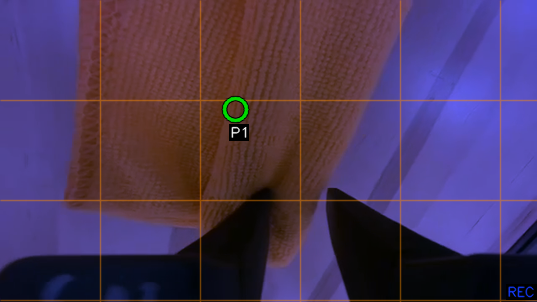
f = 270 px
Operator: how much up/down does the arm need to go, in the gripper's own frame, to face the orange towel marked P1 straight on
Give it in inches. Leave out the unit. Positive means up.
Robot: 1.5
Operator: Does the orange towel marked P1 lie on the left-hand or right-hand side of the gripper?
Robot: left
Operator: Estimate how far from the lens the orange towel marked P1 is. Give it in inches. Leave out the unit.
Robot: 3.4
